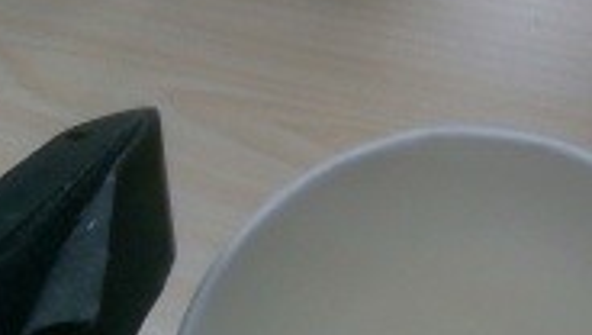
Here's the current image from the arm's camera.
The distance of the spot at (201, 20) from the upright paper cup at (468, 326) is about 18 cm.
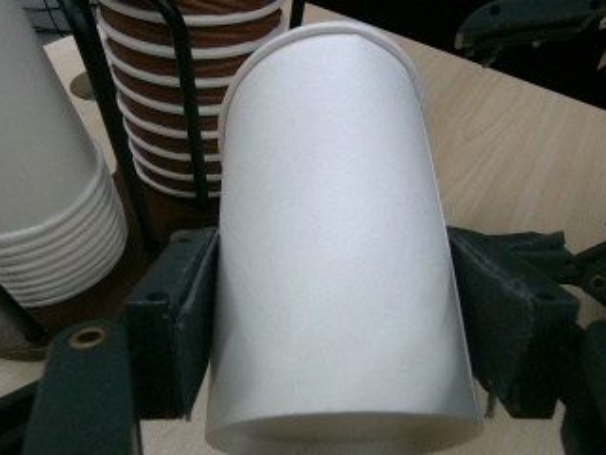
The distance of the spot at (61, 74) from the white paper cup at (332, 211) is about 35 cm.
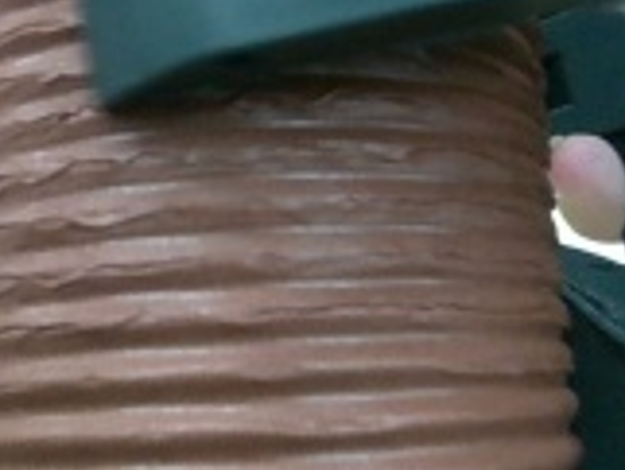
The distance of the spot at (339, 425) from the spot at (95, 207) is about 2 cm.
